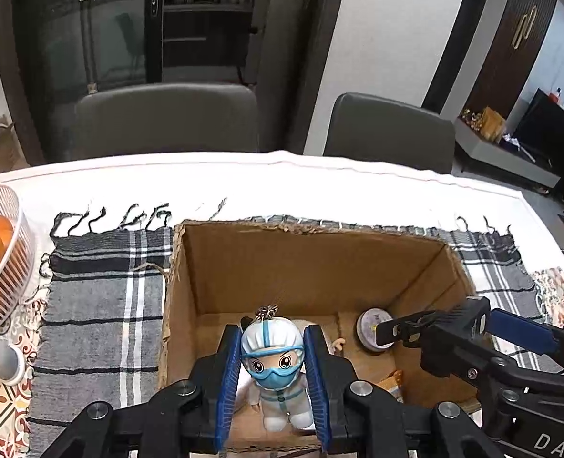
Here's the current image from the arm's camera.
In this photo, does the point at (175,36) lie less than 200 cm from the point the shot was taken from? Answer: no
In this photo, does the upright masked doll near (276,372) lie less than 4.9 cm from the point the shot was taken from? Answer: no
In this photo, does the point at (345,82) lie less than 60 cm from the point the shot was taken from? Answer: no
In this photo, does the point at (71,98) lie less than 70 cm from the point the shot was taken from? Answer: no
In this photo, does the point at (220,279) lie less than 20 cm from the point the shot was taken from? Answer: no
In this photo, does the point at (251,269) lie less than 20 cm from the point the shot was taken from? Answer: no
